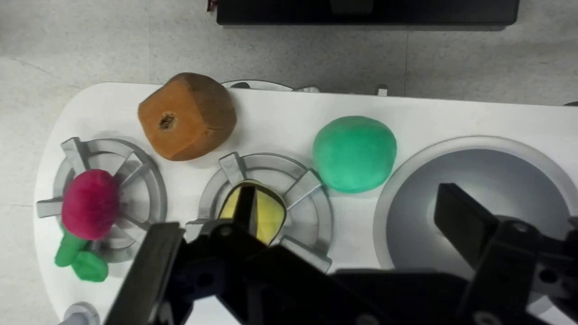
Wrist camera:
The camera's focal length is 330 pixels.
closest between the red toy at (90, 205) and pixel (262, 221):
pixel (262, 221)
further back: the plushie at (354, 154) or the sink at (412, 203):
the sink
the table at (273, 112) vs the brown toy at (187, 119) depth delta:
43 mm
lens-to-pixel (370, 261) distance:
313 mm
